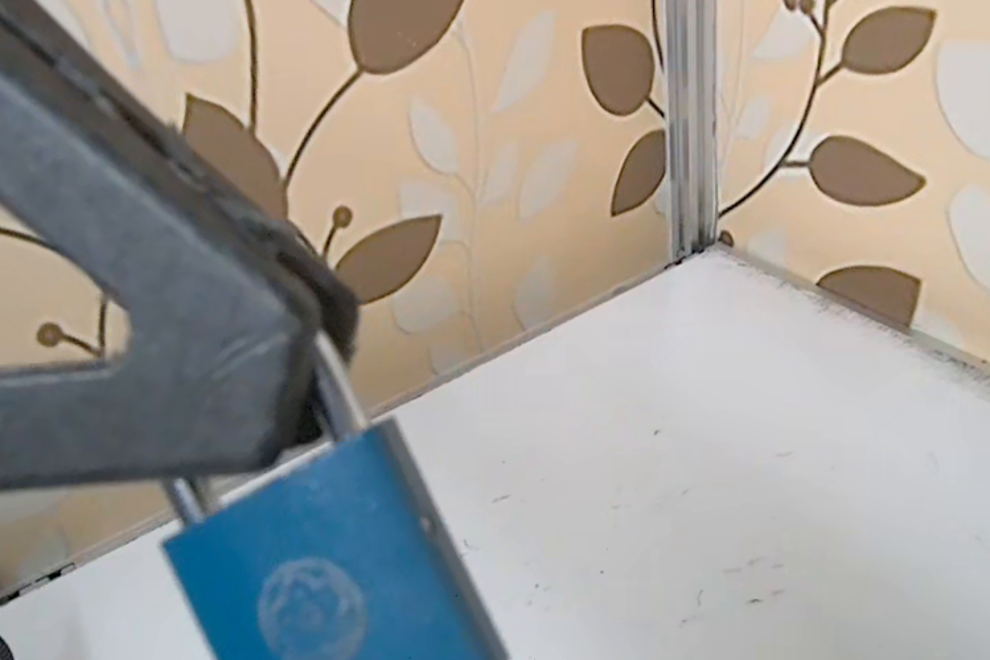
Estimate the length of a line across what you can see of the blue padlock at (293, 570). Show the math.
Actual size ≈ 2.4 cm
Endpoints: (195, 618), (431, 504)
Size in the image = √((431 − 195)² + (618 − 504)²) = 262 px
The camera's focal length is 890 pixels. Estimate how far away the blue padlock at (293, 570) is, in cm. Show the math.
Distance from the camera = focal length × actual size ÷ size in the image = 890 × 2.4 ÷ 262 = 8.2 cm
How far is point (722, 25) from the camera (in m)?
0.793
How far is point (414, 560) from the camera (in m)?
0.078
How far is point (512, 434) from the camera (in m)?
0.678
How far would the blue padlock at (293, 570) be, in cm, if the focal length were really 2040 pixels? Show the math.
Distance from the camera = focal length × actual size ÷ size in the image = 2040 × 2.4 ÷ 262 = 18.7 cm
